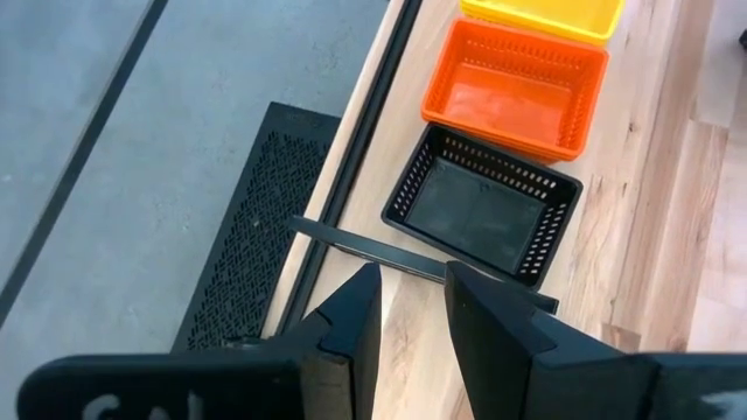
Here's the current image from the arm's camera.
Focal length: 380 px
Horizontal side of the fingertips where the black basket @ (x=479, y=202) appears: right
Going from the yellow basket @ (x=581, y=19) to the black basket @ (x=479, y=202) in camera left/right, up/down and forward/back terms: 10.2 cm to the left, 19.0 cm down and 2.2 cm forward.
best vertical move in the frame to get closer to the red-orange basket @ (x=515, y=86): up
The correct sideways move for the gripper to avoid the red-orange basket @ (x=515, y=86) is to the left.
